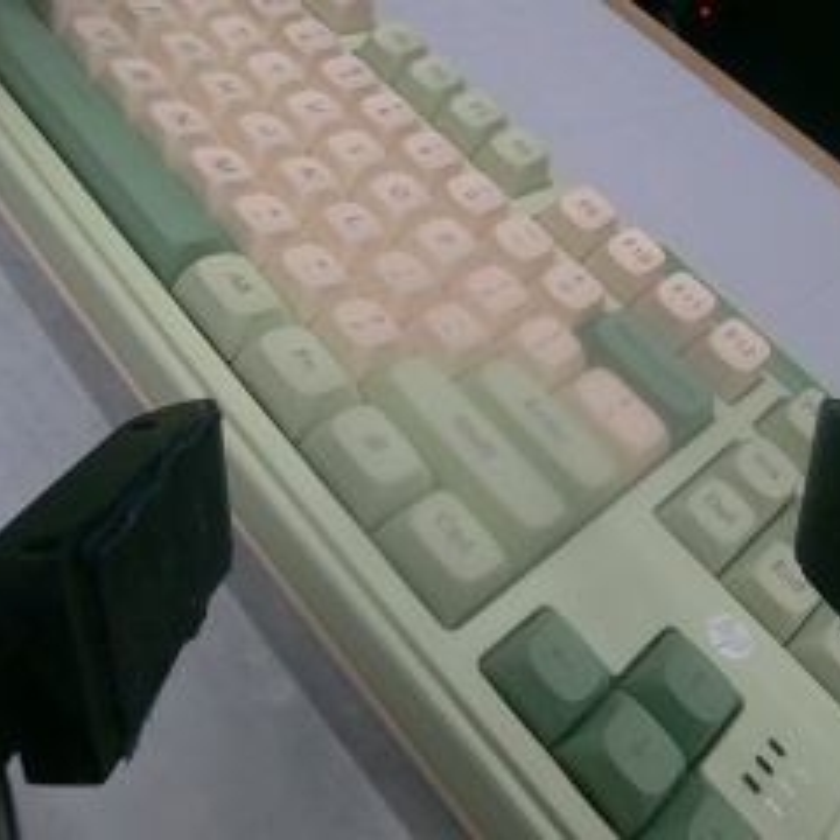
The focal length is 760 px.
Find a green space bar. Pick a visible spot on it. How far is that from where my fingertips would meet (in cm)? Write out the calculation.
Where the fingertips would meet: at (513, 464), depth: about 11.2 cm
Green space bar: at (173, 236), depth: about 16.3 cm
Ahead = object depth - fingertip depth = 16.3 - 11.2 = 5.1 cm
Right of the fingertips: about -6.9 cm
Down from the fingertips: about -4.6 cm
Distance = sqrt(ahead^2 + right^2 + down^2) = sqrt(5.1^2 + (-6.9)^2 + (-4.6)^2) = 9.7 cm
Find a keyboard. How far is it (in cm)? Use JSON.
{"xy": [519, 414], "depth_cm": 16.4}
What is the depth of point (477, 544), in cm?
14.1
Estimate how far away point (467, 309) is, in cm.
18.5
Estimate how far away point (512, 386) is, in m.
0.17
